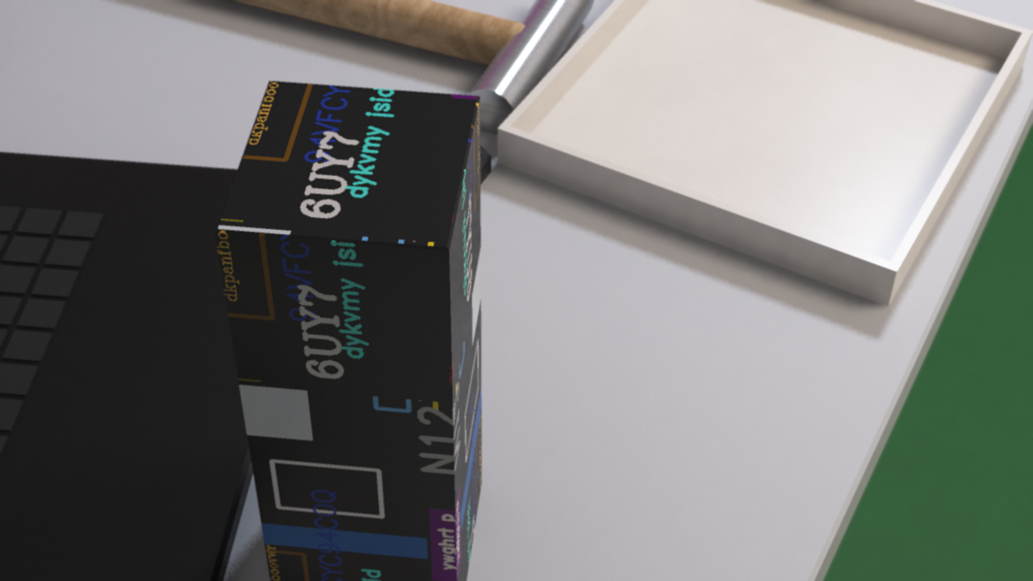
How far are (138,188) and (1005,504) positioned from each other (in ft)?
4.051

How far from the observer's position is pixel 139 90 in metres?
0.817

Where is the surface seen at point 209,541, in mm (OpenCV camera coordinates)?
(-114, 93, 601)

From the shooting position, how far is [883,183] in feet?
2.517

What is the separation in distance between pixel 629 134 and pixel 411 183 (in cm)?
33.3

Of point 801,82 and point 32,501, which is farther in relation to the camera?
point 801,82

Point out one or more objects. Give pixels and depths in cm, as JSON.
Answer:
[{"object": "box", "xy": [359, 328], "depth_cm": 48.0}]

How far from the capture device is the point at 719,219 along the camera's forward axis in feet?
2.395

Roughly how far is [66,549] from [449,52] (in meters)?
0.346

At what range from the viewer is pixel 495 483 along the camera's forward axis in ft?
2.091

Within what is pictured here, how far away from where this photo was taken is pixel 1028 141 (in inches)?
85.48

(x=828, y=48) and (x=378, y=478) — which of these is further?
(x=828, y=48)

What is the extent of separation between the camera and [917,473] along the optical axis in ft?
5.759

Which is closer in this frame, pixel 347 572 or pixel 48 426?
pixel 347 572

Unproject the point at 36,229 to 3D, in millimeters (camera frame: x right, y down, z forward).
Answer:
(-214, -27, 722)

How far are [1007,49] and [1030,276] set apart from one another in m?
1.210

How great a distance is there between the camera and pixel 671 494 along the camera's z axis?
24.99 inches

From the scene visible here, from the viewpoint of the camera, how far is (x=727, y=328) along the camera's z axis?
0.701 meters
